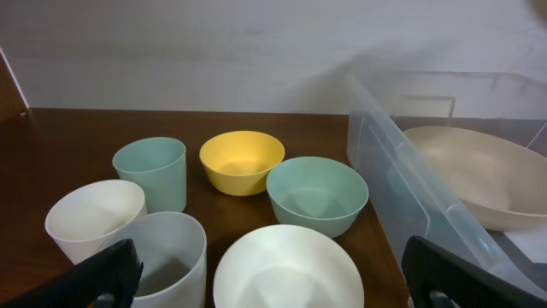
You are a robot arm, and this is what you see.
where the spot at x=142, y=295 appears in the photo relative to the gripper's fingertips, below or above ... Below.
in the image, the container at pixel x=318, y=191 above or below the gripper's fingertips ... Above.
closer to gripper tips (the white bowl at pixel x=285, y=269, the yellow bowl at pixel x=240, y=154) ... The white bowl.
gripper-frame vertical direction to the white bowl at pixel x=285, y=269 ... Down.
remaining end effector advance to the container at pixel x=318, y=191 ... 256 millimeters.
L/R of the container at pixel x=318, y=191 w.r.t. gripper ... Right.
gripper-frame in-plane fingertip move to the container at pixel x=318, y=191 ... Right 61 millimeters; down 144 millimeters.
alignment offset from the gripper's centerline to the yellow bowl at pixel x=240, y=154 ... Left 55 millimeters; down 124 millimeters.
